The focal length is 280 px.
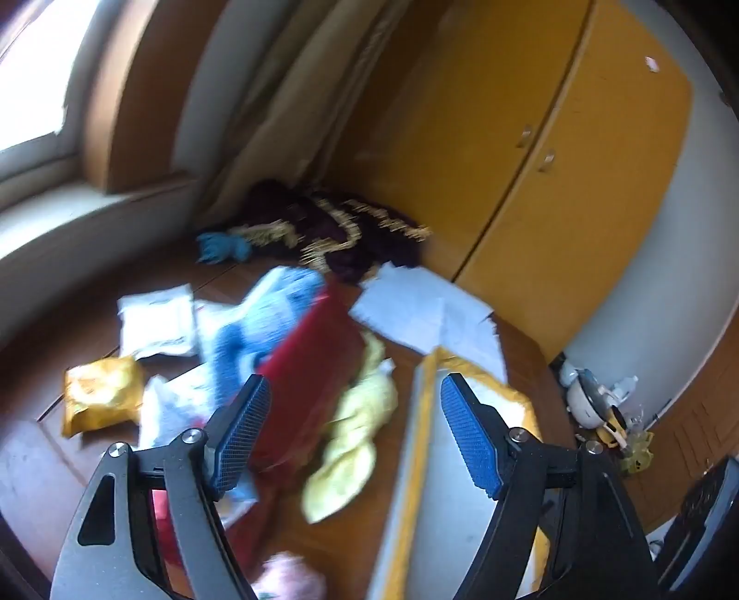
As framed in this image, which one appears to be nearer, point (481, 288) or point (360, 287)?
point (360, 287)

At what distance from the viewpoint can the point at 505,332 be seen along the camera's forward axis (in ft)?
1.900

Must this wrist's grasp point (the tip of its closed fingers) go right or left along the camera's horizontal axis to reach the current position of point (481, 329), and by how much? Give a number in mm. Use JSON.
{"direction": "right", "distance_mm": 237}

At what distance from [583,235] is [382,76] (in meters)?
0.648

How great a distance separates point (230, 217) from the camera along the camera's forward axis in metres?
0.415

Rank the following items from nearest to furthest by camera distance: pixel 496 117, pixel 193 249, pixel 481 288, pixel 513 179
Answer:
pixel 193 249
pixel 496 117
pixel 513 179
pixel 481 288

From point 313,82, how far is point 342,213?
23.6 cm

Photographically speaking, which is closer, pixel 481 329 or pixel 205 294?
pixel 205 294

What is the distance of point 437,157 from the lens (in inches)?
22.70

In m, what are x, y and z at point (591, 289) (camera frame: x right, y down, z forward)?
(0.716, -0.042, 0.642)

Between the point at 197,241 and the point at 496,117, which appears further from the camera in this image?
the point at 496,117

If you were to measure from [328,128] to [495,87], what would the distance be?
1.317 ft

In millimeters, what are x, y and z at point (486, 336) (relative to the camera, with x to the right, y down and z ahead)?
(242, 62, 486)

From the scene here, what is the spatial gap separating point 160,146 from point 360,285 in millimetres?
342

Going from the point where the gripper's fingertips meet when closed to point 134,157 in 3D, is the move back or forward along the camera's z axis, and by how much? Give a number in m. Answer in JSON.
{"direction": "forward", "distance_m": 0.055}

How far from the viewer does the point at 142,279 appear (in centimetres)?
27.9

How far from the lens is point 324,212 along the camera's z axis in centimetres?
47.5

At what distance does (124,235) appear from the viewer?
0.249 meters

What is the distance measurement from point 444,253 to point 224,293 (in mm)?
552

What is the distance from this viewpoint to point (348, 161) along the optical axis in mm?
619

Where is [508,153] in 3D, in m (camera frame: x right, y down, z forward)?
(0.357, -0.348, 0.529)

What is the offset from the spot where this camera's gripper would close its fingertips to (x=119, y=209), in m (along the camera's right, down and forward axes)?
(-0.238, -0.129, 0.073)

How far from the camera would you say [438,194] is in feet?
2.041

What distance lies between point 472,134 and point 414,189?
199 millimetres

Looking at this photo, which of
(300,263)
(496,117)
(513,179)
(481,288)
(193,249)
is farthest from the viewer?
(481,288)

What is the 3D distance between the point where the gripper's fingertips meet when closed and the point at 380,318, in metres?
0.266

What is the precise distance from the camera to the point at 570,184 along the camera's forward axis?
50.6 cm
